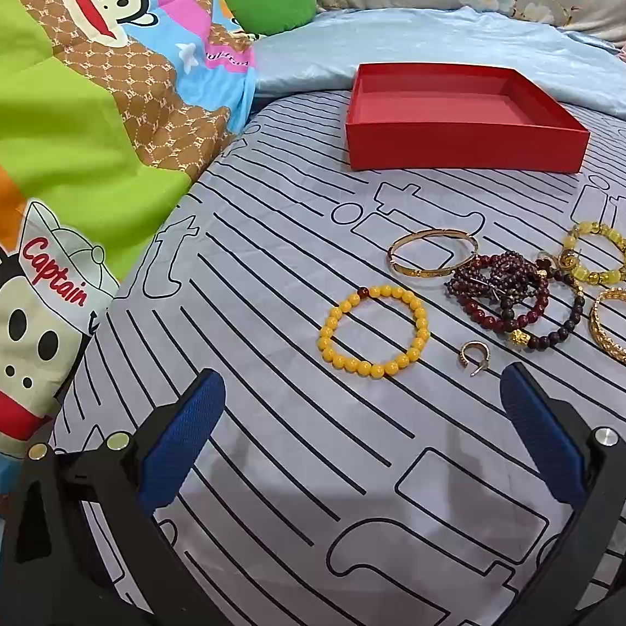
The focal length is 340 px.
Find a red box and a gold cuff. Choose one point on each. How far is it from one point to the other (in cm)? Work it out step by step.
Red box: at (525, 131), depth ≈ 26.5 cm
Gold cuff: at (428, 233), depth ≈ 24.9 cm
Gap in the image plane ≈ 14.1 cm
Depth gap = 26.5 - 24.9 = 1.6 cm
Straight-line distance = √(gap in the image plane² + depth gap²) = √(14.1² + 1.6²) = 14.2 cm
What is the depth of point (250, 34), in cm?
79.1
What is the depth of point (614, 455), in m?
0.054
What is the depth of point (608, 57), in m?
0.715
